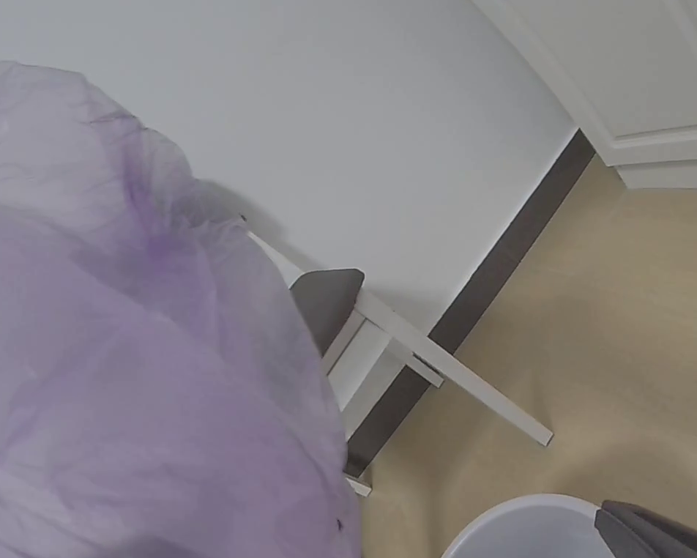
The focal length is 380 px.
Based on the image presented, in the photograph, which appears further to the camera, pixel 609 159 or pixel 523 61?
pixel 523 61

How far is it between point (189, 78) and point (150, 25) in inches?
6.24

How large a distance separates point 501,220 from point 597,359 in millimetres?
460

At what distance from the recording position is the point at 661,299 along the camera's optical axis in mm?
505

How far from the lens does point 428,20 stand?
2.643ft

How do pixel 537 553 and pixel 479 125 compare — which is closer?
pixel 537 553

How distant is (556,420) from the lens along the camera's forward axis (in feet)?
1.794

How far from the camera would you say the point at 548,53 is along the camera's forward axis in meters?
0.589

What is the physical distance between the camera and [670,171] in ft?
1.913

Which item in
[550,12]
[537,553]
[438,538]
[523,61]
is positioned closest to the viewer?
[537,553]

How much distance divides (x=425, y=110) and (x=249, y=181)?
0.423 m

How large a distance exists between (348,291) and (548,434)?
1.367ft

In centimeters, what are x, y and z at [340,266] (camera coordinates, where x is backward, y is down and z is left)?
(-85.0, -2.9, 1.9)

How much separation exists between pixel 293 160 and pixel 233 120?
0.150 metres

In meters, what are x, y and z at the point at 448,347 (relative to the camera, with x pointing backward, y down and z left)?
(-0.924, 0.172, -0.252)

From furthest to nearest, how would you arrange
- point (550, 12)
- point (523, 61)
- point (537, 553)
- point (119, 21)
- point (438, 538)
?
point (523, 61) → point (119, 21) → point (438, 538) → point (550, 12) → point (537, 553)

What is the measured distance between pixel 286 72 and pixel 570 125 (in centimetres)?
75.4

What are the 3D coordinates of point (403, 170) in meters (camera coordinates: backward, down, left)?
(-0.846, -0.246, -0.119)

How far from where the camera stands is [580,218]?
32.68 inches

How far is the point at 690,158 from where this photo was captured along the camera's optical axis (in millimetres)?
504

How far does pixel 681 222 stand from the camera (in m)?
0.553

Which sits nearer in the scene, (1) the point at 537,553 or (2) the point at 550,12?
(1) the point at 537,553

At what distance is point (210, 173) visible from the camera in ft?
2.536
